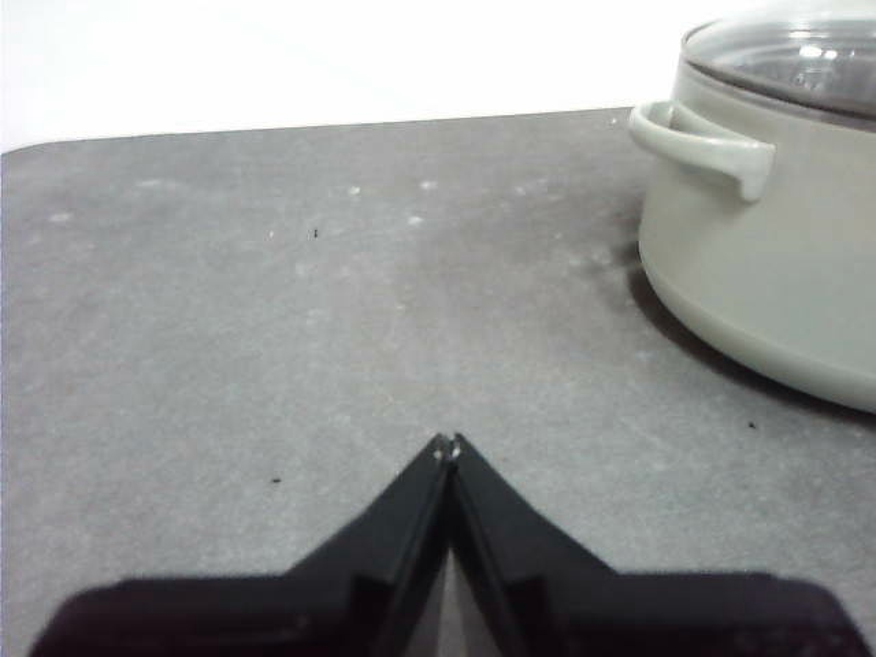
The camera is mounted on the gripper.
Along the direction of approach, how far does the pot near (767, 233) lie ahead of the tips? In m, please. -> 0.157
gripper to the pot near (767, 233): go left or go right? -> right
